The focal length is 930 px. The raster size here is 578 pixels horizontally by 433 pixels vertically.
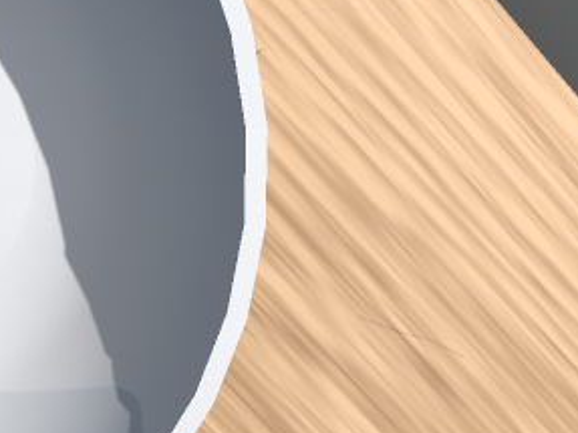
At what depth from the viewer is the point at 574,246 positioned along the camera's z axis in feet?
0.56

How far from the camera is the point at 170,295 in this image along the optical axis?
0.497 feet

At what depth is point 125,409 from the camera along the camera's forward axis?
151 millimetres

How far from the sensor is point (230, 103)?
0.441 feet

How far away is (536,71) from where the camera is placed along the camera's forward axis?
167mm
